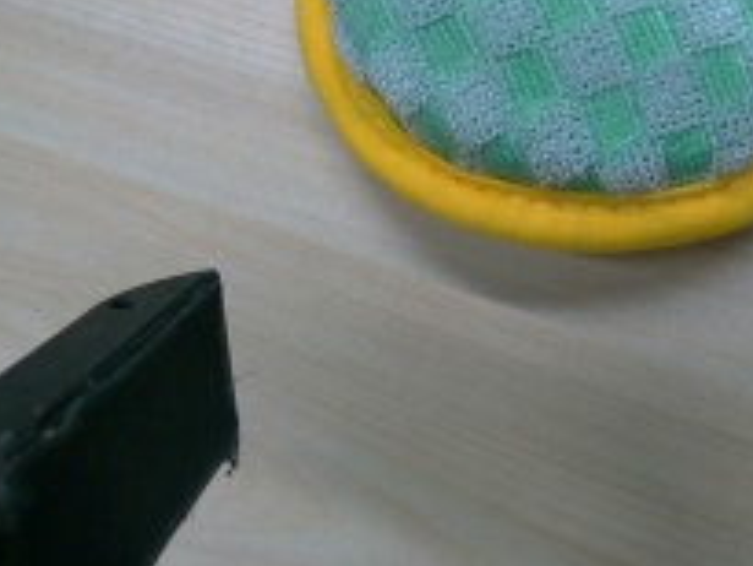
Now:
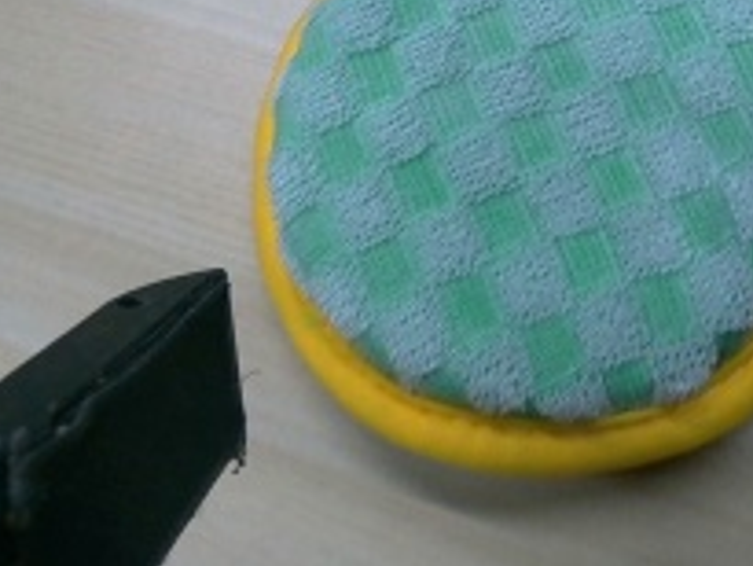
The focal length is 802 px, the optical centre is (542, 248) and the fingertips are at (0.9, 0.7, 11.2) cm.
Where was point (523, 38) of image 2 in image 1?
out of view
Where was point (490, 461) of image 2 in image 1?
[547, 234]
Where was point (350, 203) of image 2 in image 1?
out of view
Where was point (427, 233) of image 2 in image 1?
[486, 10]
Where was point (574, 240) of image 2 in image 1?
[632, 17]
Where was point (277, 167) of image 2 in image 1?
out of view
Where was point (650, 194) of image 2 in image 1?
out of view
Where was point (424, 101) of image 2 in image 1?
out of view
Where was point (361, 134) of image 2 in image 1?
out of view
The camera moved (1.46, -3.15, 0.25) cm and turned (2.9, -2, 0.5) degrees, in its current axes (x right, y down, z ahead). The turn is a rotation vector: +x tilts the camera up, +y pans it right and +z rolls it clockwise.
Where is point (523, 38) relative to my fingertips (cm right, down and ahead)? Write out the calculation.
Match in image 1: out of view, so can't triangulate
Depth by eye ≈ 14.8 cm
Right of the camera = (x - centre x) × depth / focal length = (523 - 542) × 14.8 / 802 = -0.4 cm
Down from the camera = (y - centre y) × depth / focal length = (38 - 248) × 14.8 / 802 = -3.9 cm
Offset = (right, down, depth) - fingertips = (-0.4, -3.9, 14.8) - (0.9, 0.7, 11.2) = (-1.3, -4.6, 3.6) cm
Between the fingers? no
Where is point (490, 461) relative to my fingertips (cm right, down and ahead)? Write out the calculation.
Match in image 1: (547, 234)
Lens distortion: small
Without the rotation = (547, 234) rotated by (-2.9, 2, -0.5) degrees = (575, 274)
Shift in y = 274 - 461 = -187 px
Pixels from centre = 274 - 248 = 26 px
Depth = (focal length × move down - pixels from centre × move ahead) / shift = (802 × (-3.15) - 26 × 0.25) / (-187) = (-2526.3 - 6.5) / (-187) = -2532.8 / (-187) = 13.5 cm
Right of the camera = (x - centre x) × depth / focal length = (490 - 542) × 13.5 / 802 = -0.9 cm
Down from the camera = (y - centre y) × depth / focal length = (461 - 248) × 13.5 / 802 = 3.6 cm
Offset = (right, down, depth) - fingertips = (-0.9, 3.6, 13.5) - (0.9, 0.7, 11.2) = (-1.8, 2.9, 2.3) cm
Between the fingers? no
